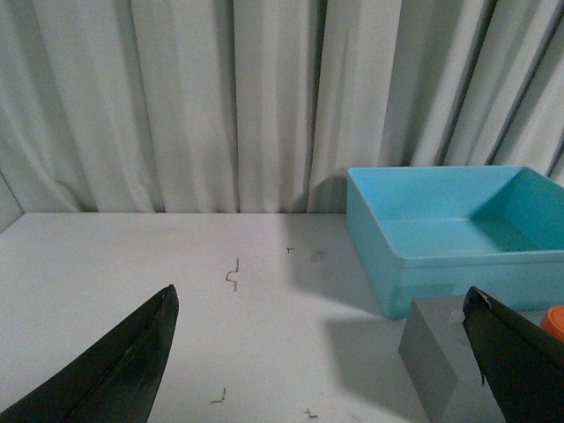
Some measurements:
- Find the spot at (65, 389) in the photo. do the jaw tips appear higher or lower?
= higher
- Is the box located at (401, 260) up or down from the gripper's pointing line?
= down
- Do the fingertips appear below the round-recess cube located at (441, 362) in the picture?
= no
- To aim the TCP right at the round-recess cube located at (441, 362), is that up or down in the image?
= down
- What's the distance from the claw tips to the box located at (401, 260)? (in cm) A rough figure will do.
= 30
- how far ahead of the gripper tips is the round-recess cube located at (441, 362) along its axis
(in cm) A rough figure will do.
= 12
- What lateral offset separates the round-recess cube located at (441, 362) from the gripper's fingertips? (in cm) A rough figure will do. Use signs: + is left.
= -13
